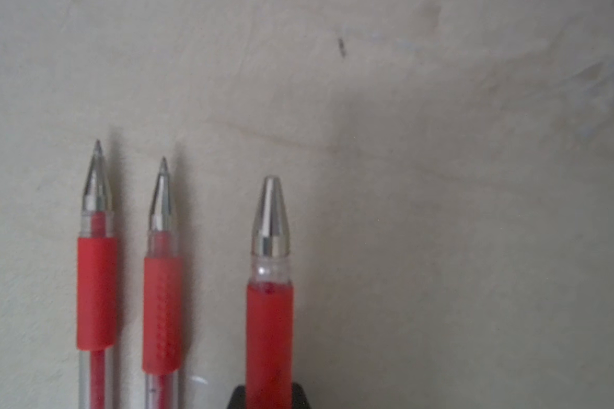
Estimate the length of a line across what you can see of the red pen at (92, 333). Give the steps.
Actual size ≈ 1.0 cm
Edges: (77, 333), (116, 333)
Size in the image = 116 - 77 = 39 px
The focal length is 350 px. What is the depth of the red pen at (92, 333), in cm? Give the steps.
Distance = focal length * actual size / size in the image = 350 * 1.0 / 39 = 9.0 cm
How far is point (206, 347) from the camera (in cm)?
10.3
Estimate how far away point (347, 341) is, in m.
0.098
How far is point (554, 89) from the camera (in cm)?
9.3
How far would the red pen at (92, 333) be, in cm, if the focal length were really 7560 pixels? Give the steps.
Distance = focal length * actual size / size in the image = 7560 * 1.0 / 39 = 193.8 cm
